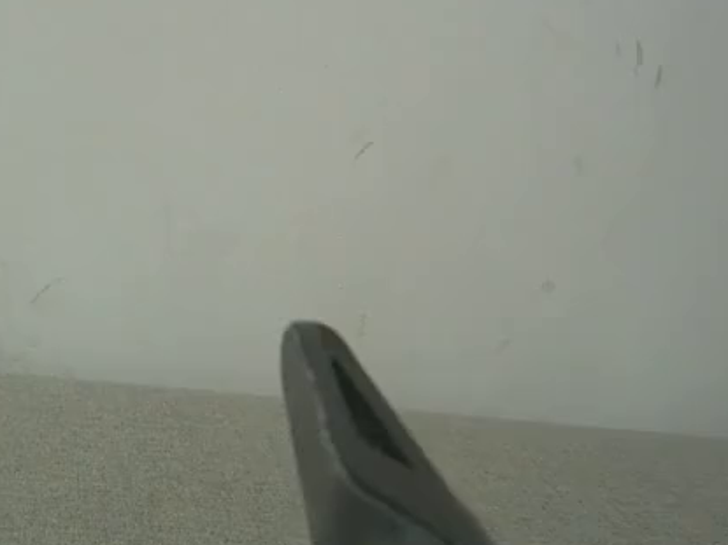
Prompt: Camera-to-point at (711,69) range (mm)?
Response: The point at (711,69) has a depth from the camera of 614 millimeters.

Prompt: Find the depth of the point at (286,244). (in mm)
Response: From where the picture was taken, the point at (286,244) is about 595 millimeters away.

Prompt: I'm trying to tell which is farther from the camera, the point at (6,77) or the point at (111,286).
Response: Measured from the camera, the farther of the point at (6,77) and the point at (111,286) is the point at (111,286).

